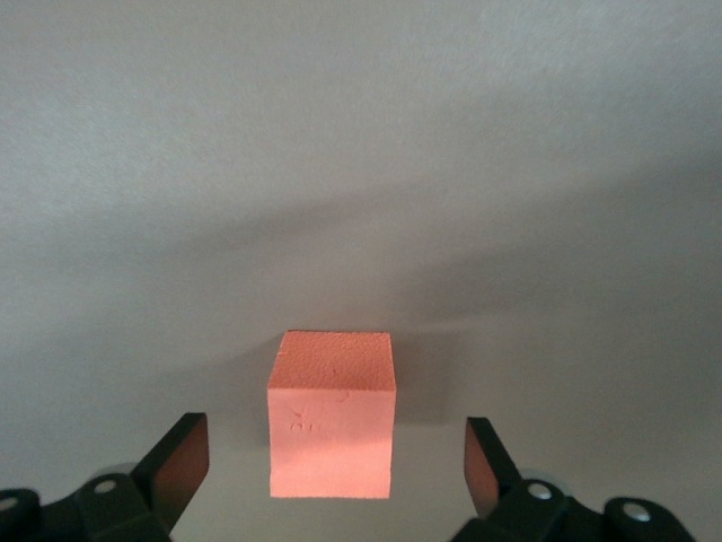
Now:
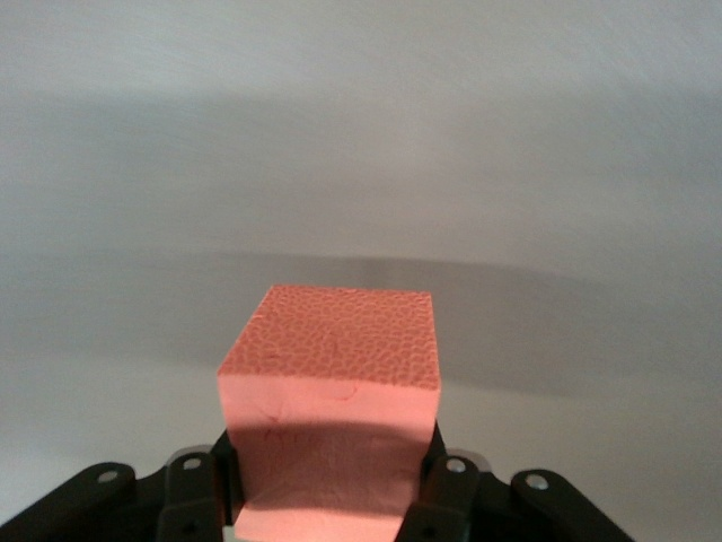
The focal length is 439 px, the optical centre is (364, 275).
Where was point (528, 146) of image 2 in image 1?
[142, 121]
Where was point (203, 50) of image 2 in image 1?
out of view
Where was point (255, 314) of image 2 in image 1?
moved
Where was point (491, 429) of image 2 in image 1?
[241, 379]
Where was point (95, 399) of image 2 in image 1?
out of view
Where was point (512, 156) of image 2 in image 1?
[134, 133]
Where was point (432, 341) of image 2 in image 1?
moved
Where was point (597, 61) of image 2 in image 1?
[158, 40]
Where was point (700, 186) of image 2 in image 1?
[285, 115]
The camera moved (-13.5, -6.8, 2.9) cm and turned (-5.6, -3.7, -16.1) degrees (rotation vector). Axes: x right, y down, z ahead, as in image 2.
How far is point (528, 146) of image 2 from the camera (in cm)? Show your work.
Same point in image 1: (142, 121)
Lens distortion: small
Without the rotation = (142, 121) rotated by (5.6, 3.7, 16.1) degrees = (225, 23)
Parallax in x = 225 - 528 = -303 px
Pixels from centre = 225 - 364 = -139 px
Depth = (focal length × move right - pixels from centre × move ahead) / parallax = (439 × (-13.5) - (-139) × 2.9) / (-303) = (-5926.5 - (-403.1)) / (-303) = -5523.4 / (-303) = 18.2 cm
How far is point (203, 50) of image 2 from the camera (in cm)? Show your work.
Same point in image 1: out of view, so can't triangulate
Estimated depth ≈ 18.7 cm
